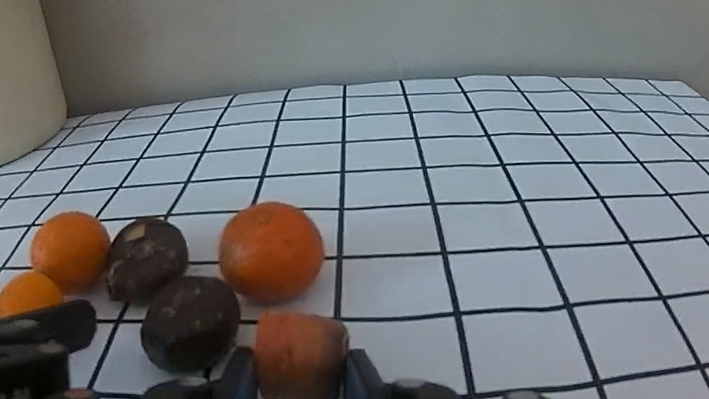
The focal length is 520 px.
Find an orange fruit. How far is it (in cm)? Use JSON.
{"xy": [270, 249], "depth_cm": 19.8}
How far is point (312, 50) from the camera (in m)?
0.42
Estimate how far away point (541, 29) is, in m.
0.39
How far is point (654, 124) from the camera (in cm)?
31.4
